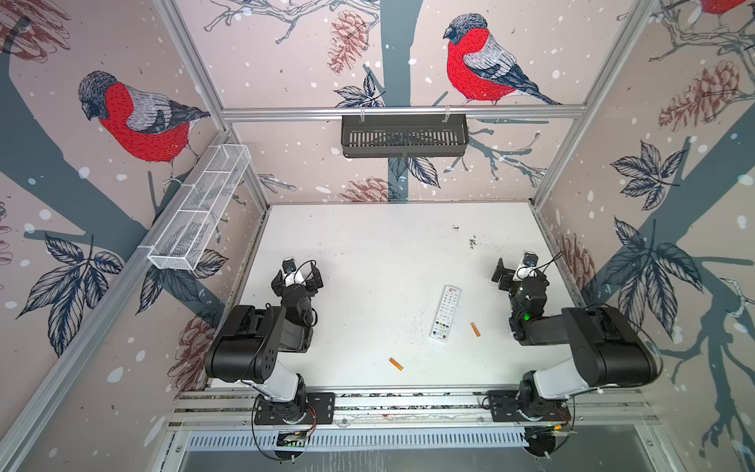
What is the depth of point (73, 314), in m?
0.527
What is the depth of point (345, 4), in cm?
77.2
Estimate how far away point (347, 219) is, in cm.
122.2
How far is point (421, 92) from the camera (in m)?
0.945
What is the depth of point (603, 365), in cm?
44.1
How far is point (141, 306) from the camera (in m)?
0.673
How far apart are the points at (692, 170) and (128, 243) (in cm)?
126.2
